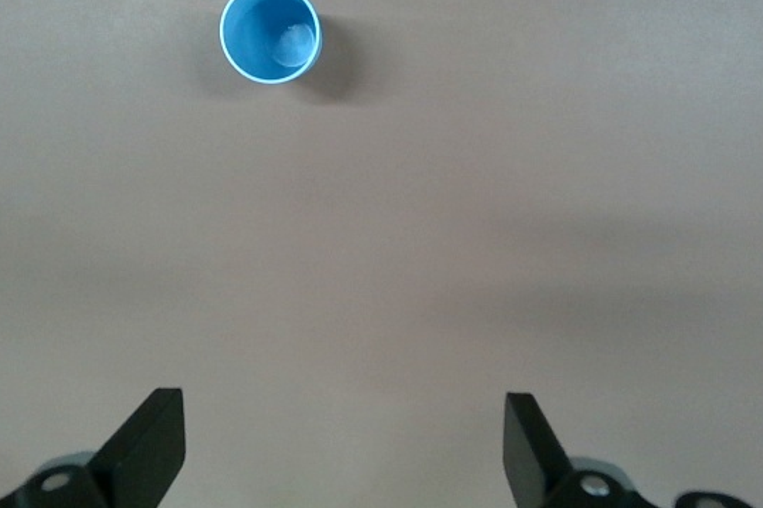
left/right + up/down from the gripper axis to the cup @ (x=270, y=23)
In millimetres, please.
left 93; up 186
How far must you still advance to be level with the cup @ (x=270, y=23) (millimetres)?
373
